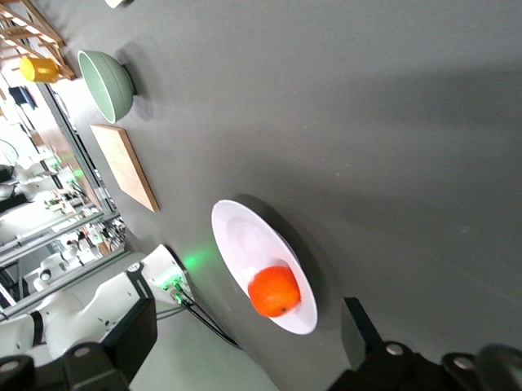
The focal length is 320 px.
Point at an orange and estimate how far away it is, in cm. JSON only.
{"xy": [273, 291], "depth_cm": 39.2}
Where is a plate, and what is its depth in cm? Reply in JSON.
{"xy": [245, 240], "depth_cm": 49.2}
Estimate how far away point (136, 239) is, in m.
1.432
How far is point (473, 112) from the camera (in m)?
0.185
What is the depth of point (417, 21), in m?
0.186
